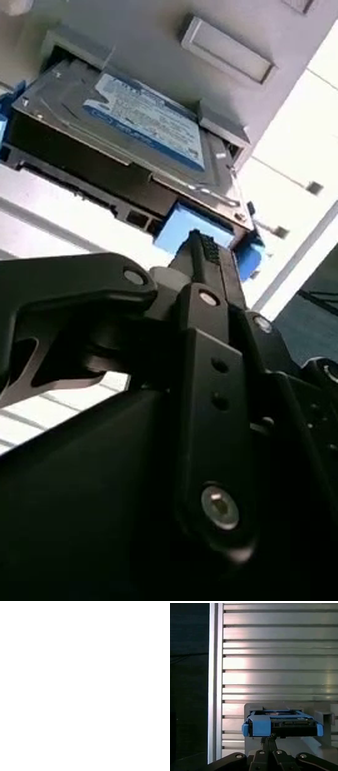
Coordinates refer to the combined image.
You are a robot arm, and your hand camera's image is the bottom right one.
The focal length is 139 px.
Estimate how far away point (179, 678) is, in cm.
118.8
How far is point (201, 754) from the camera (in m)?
1.168
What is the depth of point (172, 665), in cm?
119.4
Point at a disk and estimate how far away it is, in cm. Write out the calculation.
Location: (282, 724)
Endpoints: (242, 724), (322, 724)
Size in pixels = 322 - 242 = 80 px
Real size ≈ 11.3 cm
Distance = focal length · real size / size in pixels = 139 · 11.3 / 80 = 19.6 cm
